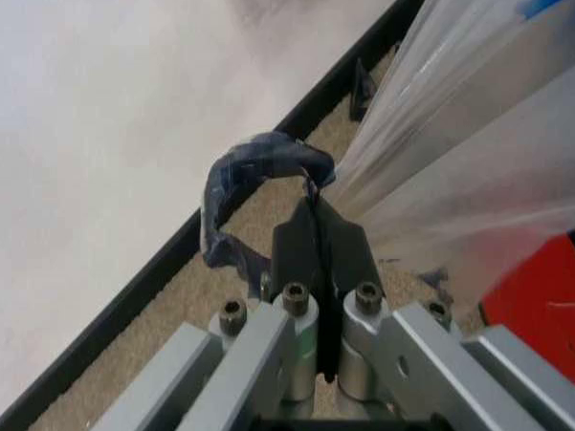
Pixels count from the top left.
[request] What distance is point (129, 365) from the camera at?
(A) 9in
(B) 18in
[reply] (B)
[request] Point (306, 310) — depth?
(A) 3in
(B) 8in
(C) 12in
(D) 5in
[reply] (A)
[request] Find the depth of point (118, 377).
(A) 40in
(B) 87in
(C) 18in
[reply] (C)
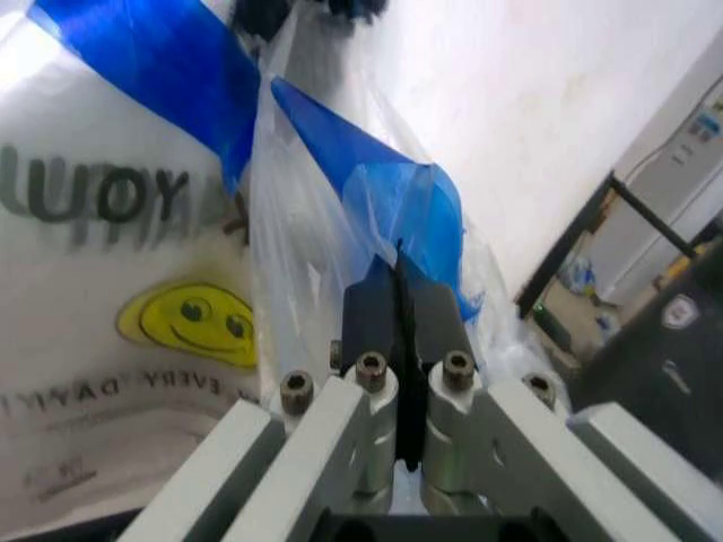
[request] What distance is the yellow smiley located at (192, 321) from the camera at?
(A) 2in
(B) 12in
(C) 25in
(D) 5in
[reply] (B)
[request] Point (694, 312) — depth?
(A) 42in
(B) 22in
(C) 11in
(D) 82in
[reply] (B)
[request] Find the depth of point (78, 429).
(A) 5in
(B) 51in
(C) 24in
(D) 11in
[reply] (D)
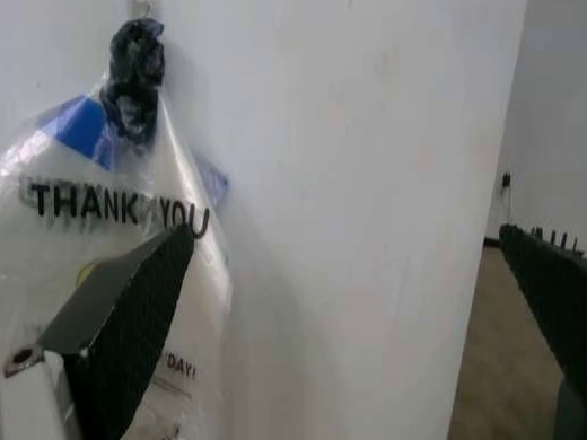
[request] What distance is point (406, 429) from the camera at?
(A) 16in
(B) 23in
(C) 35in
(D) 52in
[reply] (B)
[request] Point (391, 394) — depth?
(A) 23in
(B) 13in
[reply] (A)
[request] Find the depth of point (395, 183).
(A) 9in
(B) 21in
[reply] (B)
